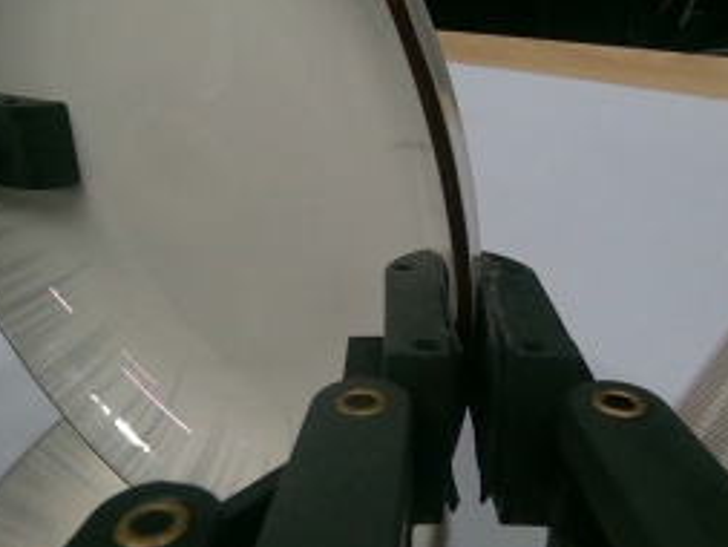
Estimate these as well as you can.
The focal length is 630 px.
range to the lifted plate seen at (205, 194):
16.6 cm.
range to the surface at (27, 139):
16.8 cm.
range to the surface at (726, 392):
22.9 cm.
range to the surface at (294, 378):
16.4 cm.
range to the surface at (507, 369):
7.5 cm.
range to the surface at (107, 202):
18.5 cm.
